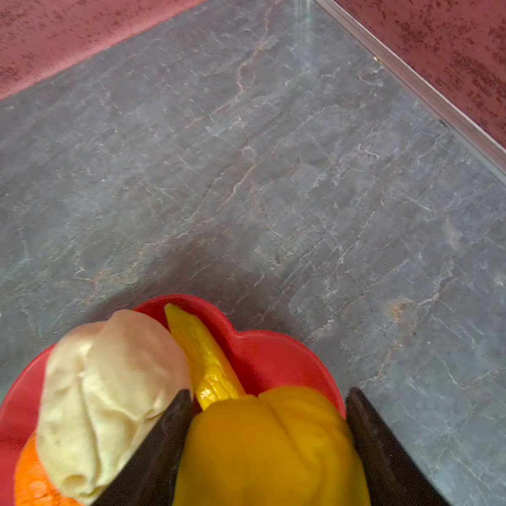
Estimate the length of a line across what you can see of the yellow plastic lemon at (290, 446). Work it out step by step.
Physical span: about 4.7 cm
Edge pixels: (185, 446), (353, 446)
Span in the image = 353 - 185 = 168 px
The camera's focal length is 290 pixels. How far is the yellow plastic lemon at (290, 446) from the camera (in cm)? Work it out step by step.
Distance from the camera = focal length * physical span / span in the image = 290 * 4.7 / 168 = 8.1 cm
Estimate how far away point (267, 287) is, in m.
0.237
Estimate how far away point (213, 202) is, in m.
0.274
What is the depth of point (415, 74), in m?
0.370
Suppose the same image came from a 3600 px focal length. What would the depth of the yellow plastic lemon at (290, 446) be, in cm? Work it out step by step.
Distance from the camera = focal length * physical span / span in the image = 3600 * 4.7 / 168 = 100.7 cm
